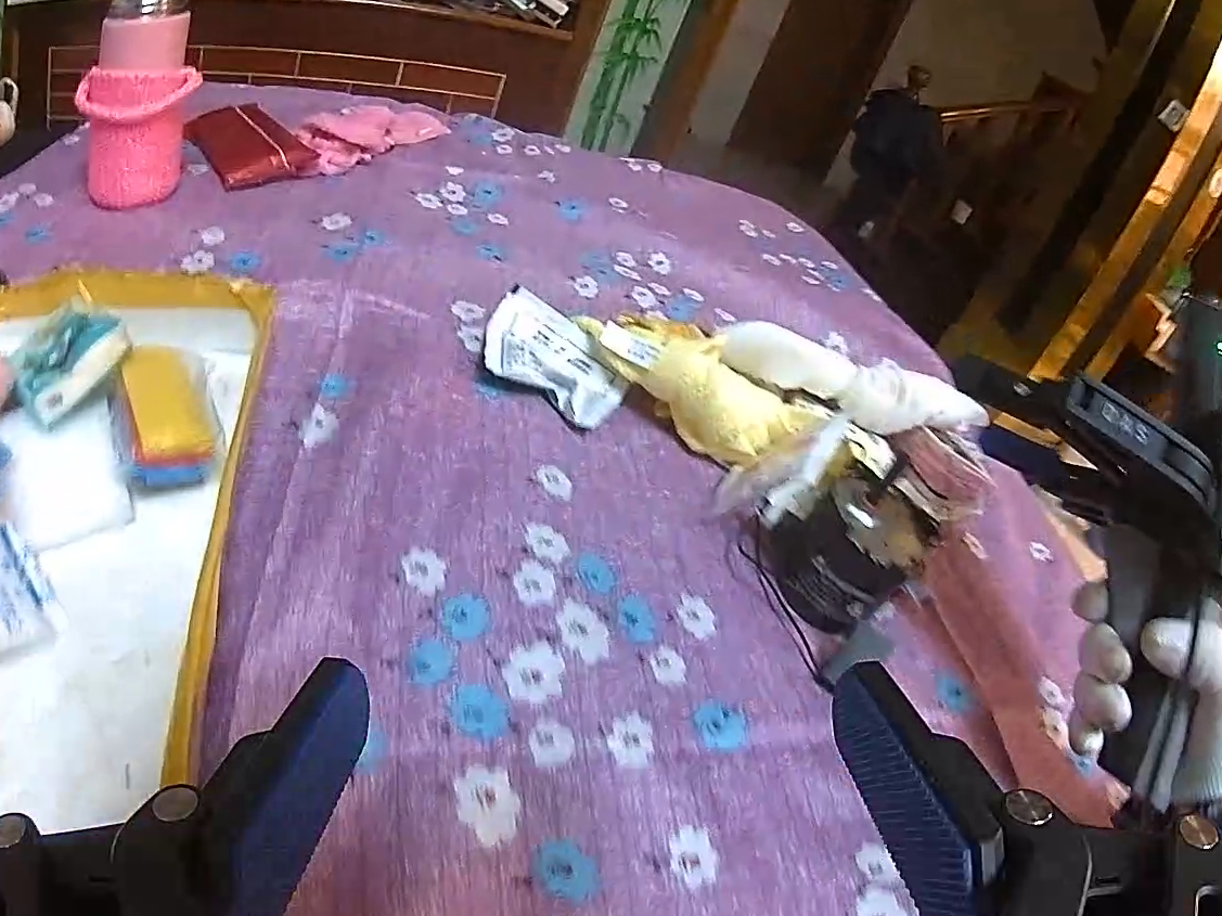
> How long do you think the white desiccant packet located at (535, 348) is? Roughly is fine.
The true length of the white desiccant packet located at (535, 348), not its pixel size, is 8 centimeters.
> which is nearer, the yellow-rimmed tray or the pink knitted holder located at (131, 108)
Looking at the yellow-rimmed tray and the pink knitted holder located at (131, 108), the camera sits closer to the yellow-rimmed tray.
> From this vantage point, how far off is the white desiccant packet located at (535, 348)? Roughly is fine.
In this image, the depth of the white desiccant packet located at (535, 348) is roughly 35 centimeters.
